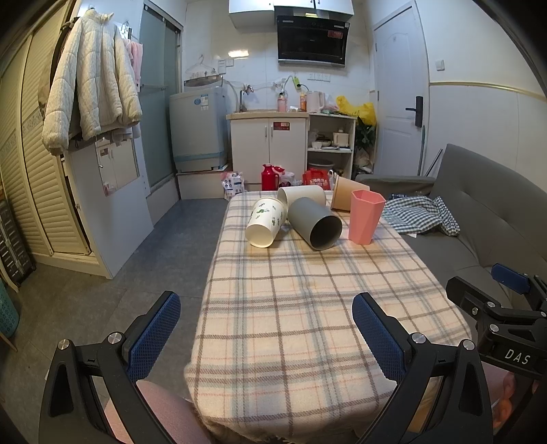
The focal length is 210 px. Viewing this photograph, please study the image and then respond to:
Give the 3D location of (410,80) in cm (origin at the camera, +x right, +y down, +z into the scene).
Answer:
(116.5, -124.0, 104.7)

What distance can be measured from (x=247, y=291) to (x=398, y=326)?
0.795 feet

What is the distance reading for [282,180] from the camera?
5.724ft

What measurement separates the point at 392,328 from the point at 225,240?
36.3 centimetres

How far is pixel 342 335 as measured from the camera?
22.4cm

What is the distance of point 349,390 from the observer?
161 mm

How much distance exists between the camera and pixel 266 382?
17.8cm

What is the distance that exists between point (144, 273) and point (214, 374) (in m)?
1.102

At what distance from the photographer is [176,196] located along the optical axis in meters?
1.962

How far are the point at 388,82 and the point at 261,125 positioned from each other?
1.355 m

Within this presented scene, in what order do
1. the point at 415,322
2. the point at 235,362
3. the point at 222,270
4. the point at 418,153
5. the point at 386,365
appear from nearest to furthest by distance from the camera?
1. the point at 386,365
2. the point at 235,362
3. the point at 415,322
4. the point at 222,270
5. the point at 418,153

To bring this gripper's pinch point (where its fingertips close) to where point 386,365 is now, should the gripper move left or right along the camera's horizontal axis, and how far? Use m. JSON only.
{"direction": "right", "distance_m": 0.050}

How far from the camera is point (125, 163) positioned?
43.17 inches

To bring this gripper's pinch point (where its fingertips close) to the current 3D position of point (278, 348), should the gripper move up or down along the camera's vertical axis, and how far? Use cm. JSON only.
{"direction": "down", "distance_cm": 9.6}

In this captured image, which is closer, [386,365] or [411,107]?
[386,365]

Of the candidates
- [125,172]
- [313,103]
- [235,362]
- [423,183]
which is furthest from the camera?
[313,103]

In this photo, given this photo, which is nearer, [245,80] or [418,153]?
[418,153]

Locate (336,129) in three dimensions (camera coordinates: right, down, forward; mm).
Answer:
(737, -1091, 1918)

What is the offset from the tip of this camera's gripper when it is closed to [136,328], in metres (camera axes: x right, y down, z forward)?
(-0.054, 0.005, -0.060)

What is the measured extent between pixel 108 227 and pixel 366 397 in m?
1.334

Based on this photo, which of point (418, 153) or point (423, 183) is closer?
point (423, 183)

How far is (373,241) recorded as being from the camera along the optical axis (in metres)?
0.394

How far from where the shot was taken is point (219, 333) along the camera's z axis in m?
0.232

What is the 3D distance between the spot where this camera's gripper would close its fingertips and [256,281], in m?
0.184

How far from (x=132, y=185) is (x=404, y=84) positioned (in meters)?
2.282

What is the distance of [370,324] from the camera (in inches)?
3.30

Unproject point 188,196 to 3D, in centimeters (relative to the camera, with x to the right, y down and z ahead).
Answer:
(-77.7, -38.0, 200.8)
